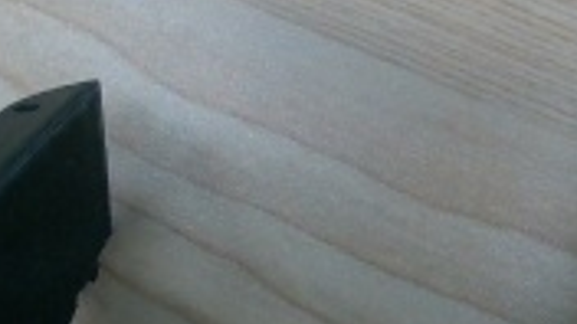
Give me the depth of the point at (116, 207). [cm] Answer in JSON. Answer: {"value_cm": 10.6}
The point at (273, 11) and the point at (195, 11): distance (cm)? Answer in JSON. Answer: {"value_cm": 1.3}
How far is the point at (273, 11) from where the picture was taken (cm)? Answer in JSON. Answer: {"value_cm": 11.7}
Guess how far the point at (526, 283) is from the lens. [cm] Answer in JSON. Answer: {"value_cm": 9.9}
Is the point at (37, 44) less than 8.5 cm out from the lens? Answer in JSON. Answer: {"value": false}
